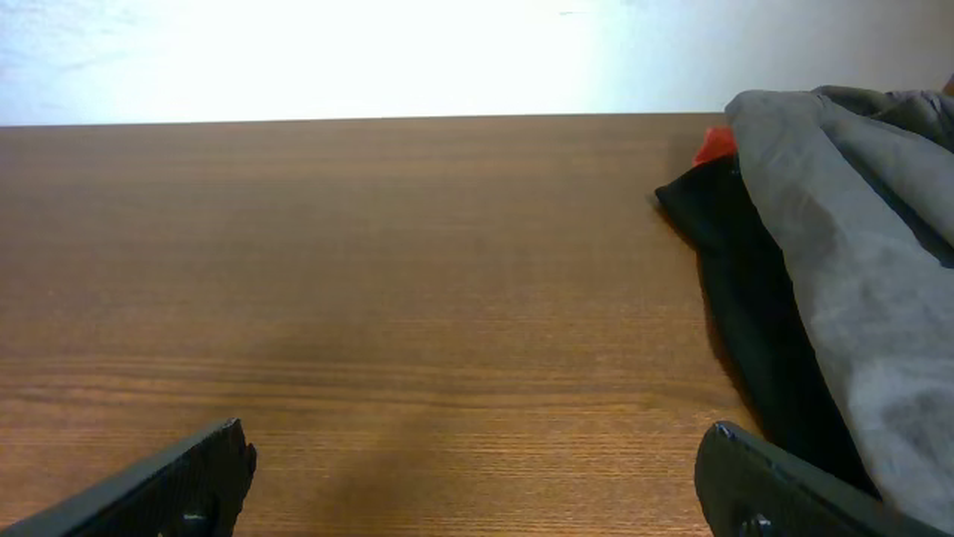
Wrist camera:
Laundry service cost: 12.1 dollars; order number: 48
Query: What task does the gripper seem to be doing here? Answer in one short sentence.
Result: It seems to be getting ready to pick up or sort pieces of fabric on a table.
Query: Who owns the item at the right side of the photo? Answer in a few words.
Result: Can't tell from the photo.
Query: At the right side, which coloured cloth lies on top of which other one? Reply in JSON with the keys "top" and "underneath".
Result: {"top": "grey cloth", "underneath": "black cloth"}
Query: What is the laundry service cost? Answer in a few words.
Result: 12.1 dollars
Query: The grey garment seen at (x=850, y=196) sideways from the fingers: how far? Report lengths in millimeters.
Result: right: 225 mm
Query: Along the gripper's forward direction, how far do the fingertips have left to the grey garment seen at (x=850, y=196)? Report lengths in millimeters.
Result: about 209 mm
